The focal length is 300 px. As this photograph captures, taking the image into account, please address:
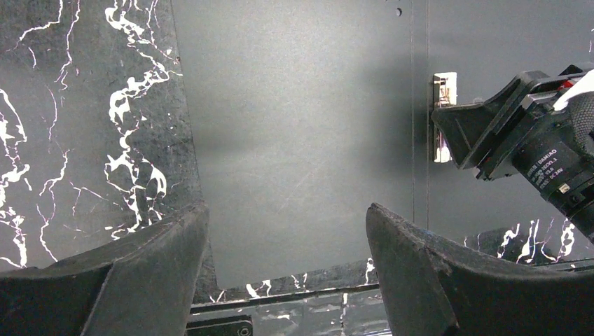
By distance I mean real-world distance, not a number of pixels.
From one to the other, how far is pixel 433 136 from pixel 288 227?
19.5 centimetres

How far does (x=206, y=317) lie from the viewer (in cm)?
32.6

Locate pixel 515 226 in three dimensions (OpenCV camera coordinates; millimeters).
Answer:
(305, 75, 407)

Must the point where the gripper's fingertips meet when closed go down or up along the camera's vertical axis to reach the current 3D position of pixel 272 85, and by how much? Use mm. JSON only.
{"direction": "up", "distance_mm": 101}

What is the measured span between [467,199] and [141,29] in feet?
1.31

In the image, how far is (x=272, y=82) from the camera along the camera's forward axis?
292 millimetres

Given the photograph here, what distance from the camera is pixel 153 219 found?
11.46 inches

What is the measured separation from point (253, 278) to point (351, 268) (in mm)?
116

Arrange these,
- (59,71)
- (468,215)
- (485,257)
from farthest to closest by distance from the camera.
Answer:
(468,215) > (59,71) > (485,257)

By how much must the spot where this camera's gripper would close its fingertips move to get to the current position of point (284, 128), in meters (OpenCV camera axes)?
(-0.004, -0.060, 0.155)

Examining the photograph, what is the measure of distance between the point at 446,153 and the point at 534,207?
17.6 cm

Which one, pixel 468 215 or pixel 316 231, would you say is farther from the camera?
pixel 468 215

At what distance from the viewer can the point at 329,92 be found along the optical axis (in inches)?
12.10

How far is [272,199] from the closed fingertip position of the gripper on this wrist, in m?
0.17

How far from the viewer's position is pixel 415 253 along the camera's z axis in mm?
90

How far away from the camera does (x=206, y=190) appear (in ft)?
0.98

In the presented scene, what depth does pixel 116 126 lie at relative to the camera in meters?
0.27

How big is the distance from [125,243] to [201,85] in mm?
213

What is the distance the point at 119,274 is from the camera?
72 mm

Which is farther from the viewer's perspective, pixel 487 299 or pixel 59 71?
pixel 59 71

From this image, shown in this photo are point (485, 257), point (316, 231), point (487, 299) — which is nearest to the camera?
point (487, 299)

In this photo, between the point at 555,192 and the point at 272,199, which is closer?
the point at 555,192

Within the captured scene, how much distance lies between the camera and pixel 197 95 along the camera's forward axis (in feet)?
0.91

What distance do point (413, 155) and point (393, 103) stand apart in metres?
0.07

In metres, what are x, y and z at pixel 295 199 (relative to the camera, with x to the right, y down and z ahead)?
(0.005, 0.030, 0.322)

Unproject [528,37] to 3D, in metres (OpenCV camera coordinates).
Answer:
(0.279, -0.157, 0.352)

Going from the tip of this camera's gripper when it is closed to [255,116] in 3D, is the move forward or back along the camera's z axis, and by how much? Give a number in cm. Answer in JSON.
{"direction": "forward", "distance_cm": 14.5}
